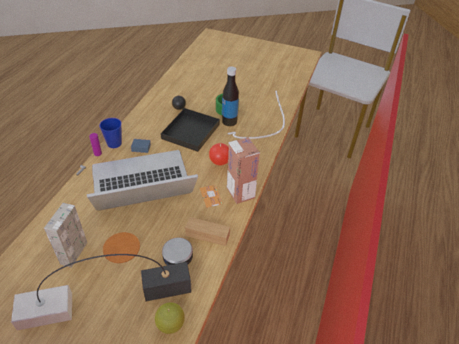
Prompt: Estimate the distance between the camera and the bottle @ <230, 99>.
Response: 1.53 m.

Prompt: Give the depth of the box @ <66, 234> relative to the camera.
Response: 1.10 m.

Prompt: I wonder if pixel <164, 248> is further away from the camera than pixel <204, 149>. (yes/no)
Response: No.

